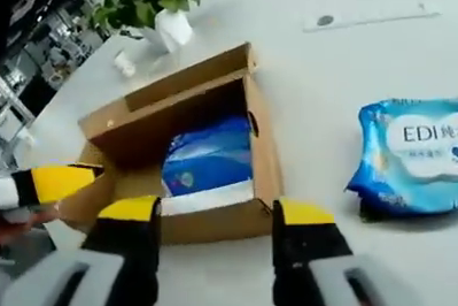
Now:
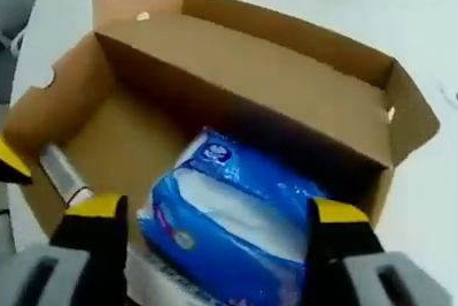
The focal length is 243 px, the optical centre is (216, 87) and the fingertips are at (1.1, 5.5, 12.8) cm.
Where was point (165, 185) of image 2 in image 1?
[165, 167]
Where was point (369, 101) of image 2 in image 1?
[239, 72]
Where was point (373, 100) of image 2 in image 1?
[243, 70]
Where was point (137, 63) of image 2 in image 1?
[121, 138]
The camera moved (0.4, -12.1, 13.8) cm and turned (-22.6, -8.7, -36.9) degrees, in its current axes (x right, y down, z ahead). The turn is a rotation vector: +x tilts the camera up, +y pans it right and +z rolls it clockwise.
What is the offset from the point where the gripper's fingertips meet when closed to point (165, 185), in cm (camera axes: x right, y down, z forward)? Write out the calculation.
Match in image 1: (165, 167)
Lens distortion: small
Corrected for the turn = (165, 167) rotated by (22.6, 8.7, 36.9) degrees = (195, 41)
Disparity in y = 41 − 185 = -144 px
Pixels from centre = 41 − 87 = -46 px
Depth = (focal length × move down − pixels from centre × move ahead) / disparity = (243 × (-12.1) − (-46) × 13.8) / (-144) = (-2940.3 − (-634.8)) / (-144) = -2305.5 / (-144) = 16.0 cm
Right of the camera ≈ -3.6 cm
Down from the camera ≈ 7.0 cm
From the fingertips = (right, down, depth) − fingertips = (-3.6, 7.0, 16.0) − (1.1, 5.5, 12.8) = (-4.7, 1.5, 3.2) cm
Between the fingers? no
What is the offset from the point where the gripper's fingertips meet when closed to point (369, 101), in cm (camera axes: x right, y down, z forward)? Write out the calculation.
Match in image 1: (239, 72)
Lens distortion: noticeable, but triangulation still works here
Corrected for the turn = (239, 72) rotated by (22.6, 8.7, 36.9) degrees = (316, 6)
Disparity in y = 6 − 101 = -95 px
Pixels from centre = 6 − 87 = -81 px
Depth = (focal length × move down − pixels from centre × move ahead) / disparity = (243 × (-12.1) − (-81) × 13.8) / (-95) = (-2940.3 − (-1117.8)) / (-95) = -1822.5 / (-95) = 19.2 cm
Right of the camera ≈ 14.1 cm
Down from the camera ≈ 1.4 cm
From the fingertips = (right, down, depth) − fingertips = (14.1, 1.4, 19.2) − (1.1, 5.5, 12.8) = (13.0, -4.1, 6.4) cm
Between the fingers? no
